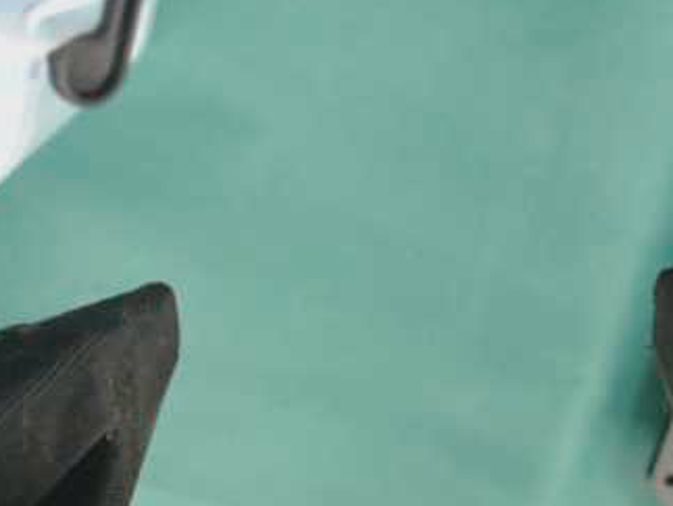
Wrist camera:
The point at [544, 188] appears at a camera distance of 45 centimetres.
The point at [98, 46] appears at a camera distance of 34 centimetres.
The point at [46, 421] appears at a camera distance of 12 centimetres.
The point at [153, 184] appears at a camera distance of 46 centimetres.
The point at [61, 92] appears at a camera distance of 34 centimetres.
